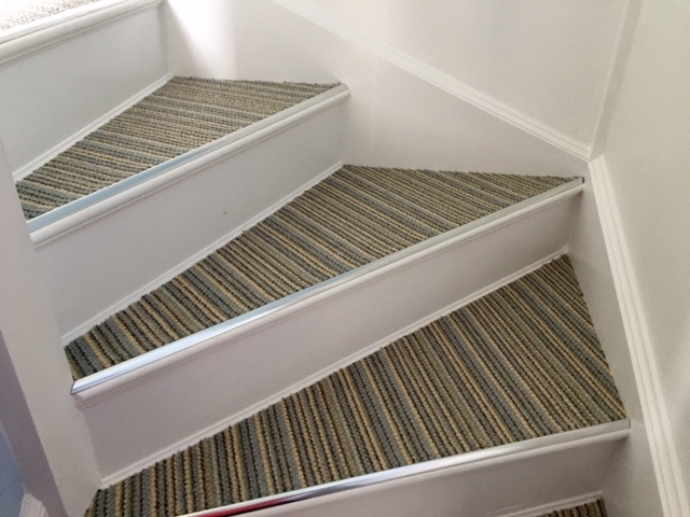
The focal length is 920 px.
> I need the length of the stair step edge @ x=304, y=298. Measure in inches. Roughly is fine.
I make the stair step edge @ x=304, y=298 about 30in.
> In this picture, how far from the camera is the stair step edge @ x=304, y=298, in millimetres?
Somewhere near 1319mm.
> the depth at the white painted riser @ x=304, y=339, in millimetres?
1362mm.
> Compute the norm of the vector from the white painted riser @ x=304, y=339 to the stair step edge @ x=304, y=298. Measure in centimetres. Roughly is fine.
It comes to 8cm.
